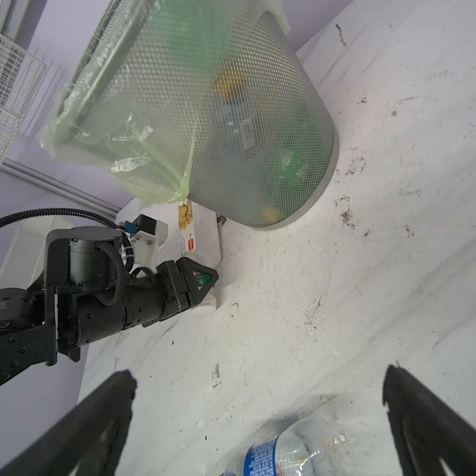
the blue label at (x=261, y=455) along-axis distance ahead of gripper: 8 centimeters
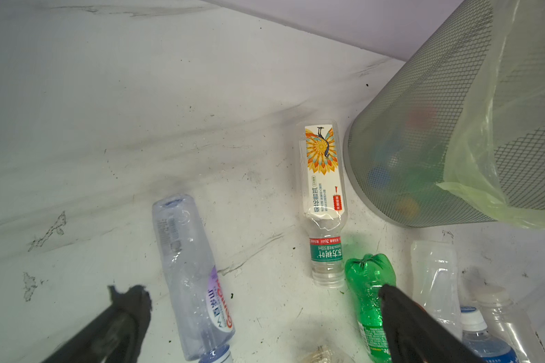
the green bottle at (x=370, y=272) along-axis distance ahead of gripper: 14 centimeters
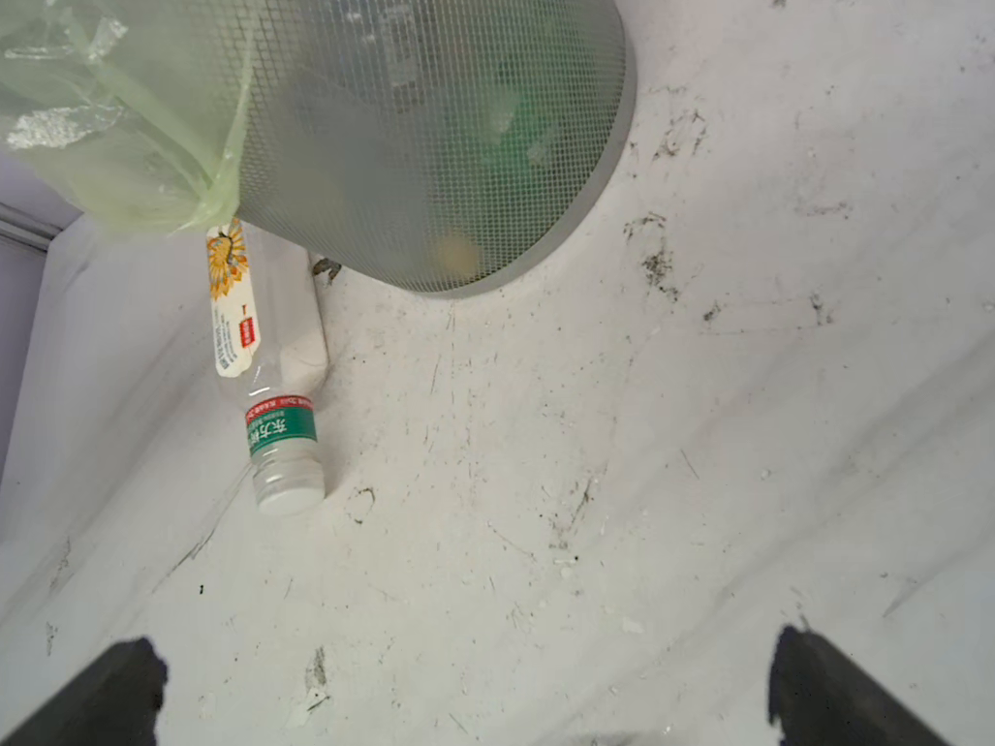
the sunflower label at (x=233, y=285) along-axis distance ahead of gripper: 33 centimeters
